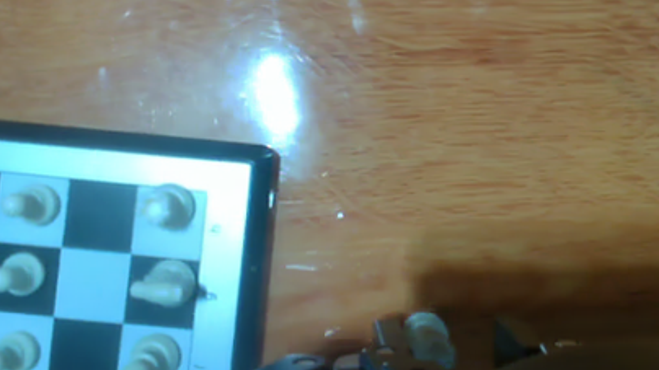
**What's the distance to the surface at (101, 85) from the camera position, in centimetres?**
Somewhere near 25.6 cm.

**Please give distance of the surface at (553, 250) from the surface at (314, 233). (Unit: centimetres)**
Approximately 8.2 cm.

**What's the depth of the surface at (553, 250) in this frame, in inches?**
Estimated at 10.0 in.

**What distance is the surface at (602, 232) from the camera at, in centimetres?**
Roughly 25.3 cm from the viewpoint.

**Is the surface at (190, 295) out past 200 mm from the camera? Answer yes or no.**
Yes.

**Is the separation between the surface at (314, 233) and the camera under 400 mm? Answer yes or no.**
Yes.

